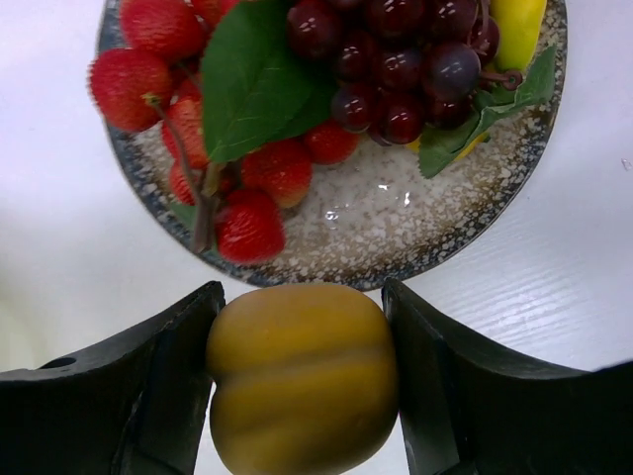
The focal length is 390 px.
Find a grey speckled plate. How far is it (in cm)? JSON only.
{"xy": [396, 233], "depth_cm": 23.0}
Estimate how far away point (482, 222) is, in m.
0.211
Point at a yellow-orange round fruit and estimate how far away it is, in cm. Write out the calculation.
Location: (302, 380)
Edge pixels: (214, 379), (398, 379)
Size in pixels = 398 − 214 = 184 px
True size ≈ 5.2 cm
Distance = focal length × true size ÷ size in pixels = 390 × 5.2 ÷ 184 = 11.0 cm
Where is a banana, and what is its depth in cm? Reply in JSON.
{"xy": [514, 24], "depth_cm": 16.4}
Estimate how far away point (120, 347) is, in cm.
8.5
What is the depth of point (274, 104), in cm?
14.5
